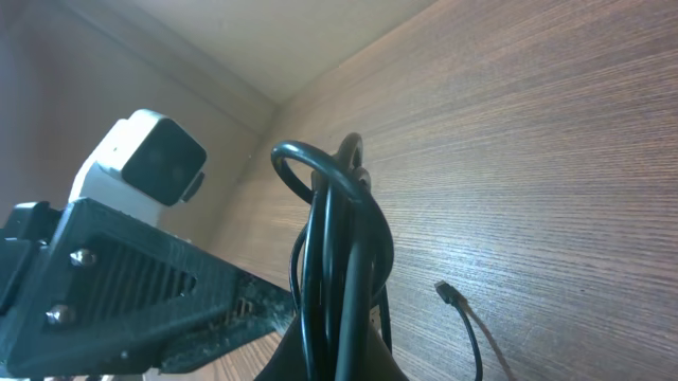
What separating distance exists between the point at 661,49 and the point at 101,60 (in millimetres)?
1020

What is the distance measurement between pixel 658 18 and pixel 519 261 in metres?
0.19

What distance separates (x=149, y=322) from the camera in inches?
4.68

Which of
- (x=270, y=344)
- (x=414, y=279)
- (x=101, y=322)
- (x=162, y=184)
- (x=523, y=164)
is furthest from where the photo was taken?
(x=270, y=344)

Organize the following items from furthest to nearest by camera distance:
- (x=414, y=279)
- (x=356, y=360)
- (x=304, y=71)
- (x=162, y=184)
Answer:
(x=304, y=71)
(x=414, y=279)
(x=162, y=184)
(x=356, y=360)

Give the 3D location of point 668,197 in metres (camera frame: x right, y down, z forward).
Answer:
(0.173, 0.004, 0.177)

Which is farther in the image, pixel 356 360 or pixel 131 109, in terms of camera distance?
pixel 131 109

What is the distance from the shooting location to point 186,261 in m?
0.13

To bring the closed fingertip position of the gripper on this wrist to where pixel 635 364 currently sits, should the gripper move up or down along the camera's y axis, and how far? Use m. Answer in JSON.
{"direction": "down", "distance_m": 0.046}

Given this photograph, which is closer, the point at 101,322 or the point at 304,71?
the point at 101,322

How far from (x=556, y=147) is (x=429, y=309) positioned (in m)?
0.15

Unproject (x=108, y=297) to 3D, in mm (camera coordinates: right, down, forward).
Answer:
(-80, 38, 119)

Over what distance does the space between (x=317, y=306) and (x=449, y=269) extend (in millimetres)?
212

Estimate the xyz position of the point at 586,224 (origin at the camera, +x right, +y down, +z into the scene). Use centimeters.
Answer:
(14.8, 2.1, 20.1)

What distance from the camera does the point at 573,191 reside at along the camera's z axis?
0.711ft

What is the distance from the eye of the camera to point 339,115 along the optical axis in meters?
0.60

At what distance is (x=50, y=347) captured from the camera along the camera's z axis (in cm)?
11.1

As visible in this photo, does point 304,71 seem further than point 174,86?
No

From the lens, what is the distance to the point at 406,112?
1.399 feet

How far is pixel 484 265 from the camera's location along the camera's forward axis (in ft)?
0.79

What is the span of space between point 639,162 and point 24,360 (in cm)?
29.5

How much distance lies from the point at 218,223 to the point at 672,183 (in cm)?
89.2

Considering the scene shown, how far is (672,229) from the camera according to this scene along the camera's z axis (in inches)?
6.68

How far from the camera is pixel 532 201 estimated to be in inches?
9.28

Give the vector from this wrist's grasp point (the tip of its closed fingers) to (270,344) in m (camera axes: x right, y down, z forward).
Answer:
(-0.079, 0.154, 0.323)

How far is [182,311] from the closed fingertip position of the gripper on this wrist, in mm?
61

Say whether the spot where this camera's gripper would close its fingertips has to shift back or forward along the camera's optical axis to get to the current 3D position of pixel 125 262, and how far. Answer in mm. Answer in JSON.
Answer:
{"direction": "forward", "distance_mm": 29}
